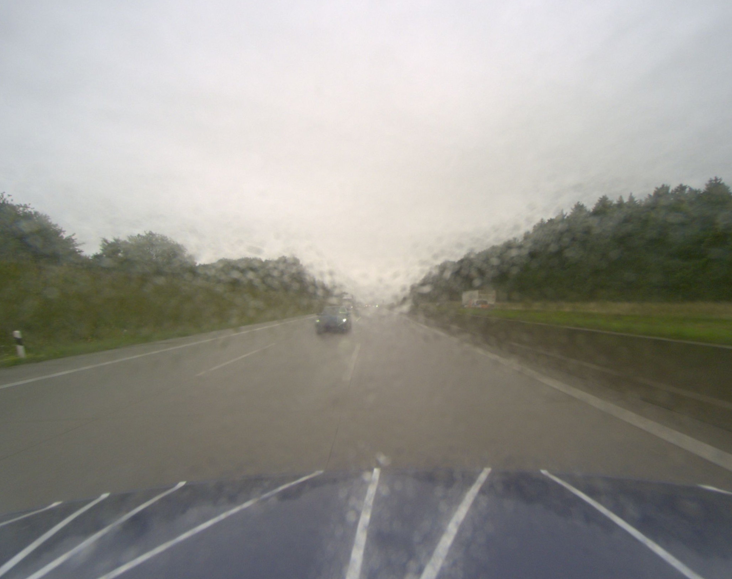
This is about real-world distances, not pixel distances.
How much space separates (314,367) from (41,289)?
2089 cm

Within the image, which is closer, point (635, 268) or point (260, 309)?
point (260, 309)

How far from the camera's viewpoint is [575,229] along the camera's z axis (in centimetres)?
7464

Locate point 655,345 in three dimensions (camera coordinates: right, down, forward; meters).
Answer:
(4.39, 0.85, 4.71)

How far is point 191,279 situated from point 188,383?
139 feet

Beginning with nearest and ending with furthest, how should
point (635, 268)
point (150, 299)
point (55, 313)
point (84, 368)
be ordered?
point (84, 368) → point (55, 313) → point (150, 299) → point (635, 268)

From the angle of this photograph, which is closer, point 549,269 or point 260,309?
point 260,309

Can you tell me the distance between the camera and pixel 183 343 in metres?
15.7

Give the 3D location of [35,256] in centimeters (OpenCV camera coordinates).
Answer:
(-2579, -242, 2667)

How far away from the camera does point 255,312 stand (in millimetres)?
42994

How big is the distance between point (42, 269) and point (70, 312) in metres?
8.55

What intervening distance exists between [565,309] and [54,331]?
168 ft

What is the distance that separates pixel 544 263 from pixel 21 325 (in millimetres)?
85780

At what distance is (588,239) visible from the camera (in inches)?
2554

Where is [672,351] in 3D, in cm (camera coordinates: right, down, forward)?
(424, 86, 428)

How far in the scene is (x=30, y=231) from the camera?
26.0m

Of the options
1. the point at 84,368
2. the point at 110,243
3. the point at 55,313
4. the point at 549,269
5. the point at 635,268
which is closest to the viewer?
the point at 84,368

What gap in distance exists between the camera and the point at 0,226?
2621 cm

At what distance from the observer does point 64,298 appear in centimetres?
1983

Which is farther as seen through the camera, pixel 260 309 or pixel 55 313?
pixel 260 309

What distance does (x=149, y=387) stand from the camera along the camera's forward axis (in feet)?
23.4

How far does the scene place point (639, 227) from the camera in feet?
185

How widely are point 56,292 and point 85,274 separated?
711 centimetres
